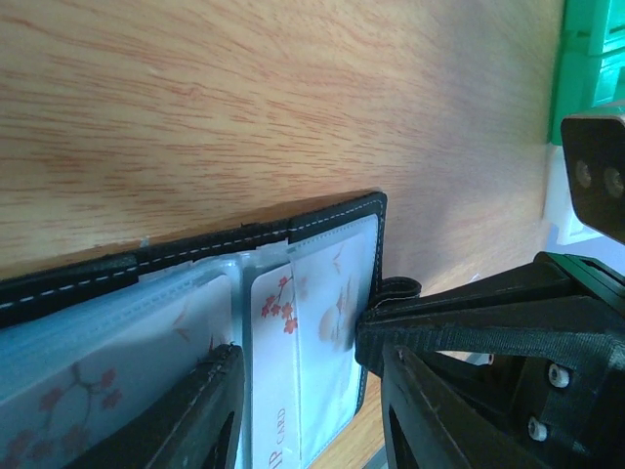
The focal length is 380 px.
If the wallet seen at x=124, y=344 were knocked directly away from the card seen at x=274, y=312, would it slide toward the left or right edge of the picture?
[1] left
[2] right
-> 1
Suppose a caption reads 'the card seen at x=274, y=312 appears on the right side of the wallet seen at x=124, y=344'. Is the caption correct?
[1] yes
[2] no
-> 1
